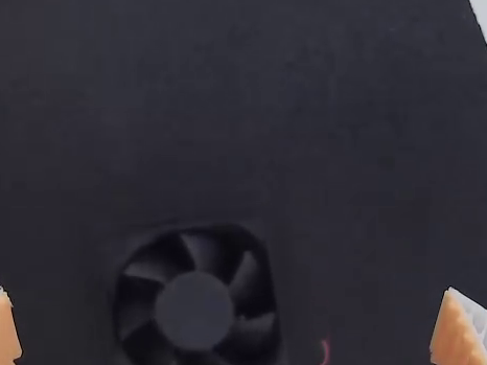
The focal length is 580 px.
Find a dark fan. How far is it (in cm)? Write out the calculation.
Position in the image: (195, 320)
Edges: (115, 321), (274, 301)
Size in the image = √((274 - 115)² + (321 - 301)²) = 160 px
True size ≈ 8.9 cm
Depth = focal length · true size / size in the image = 580 · 8.9 / 160 = 32.3 cm
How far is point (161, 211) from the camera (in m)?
0.349
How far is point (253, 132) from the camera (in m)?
0.353
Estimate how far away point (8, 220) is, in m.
0.358
